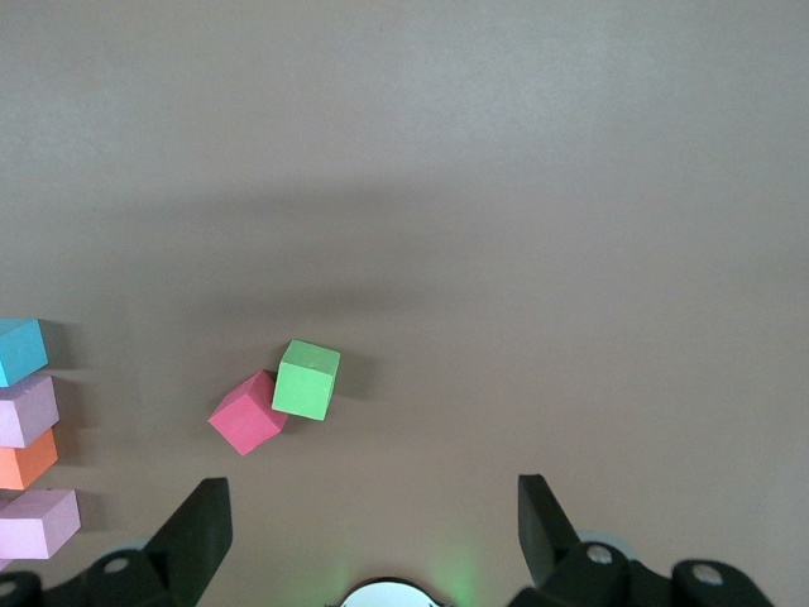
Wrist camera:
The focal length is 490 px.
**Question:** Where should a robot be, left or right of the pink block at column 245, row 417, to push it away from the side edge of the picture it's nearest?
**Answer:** Left.

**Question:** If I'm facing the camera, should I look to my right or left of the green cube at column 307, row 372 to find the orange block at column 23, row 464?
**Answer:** Right.

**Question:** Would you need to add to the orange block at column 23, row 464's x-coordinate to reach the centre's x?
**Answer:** Yes.

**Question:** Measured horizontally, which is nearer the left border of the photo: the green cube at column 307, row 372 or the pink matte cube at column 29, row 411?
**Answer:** The pink matte cube.

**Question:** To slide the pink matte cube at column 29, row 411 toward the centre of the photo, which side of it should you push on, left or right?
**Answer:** Left.

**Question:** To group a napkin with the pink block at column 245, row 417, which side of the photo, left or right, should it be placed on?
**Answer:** Left.

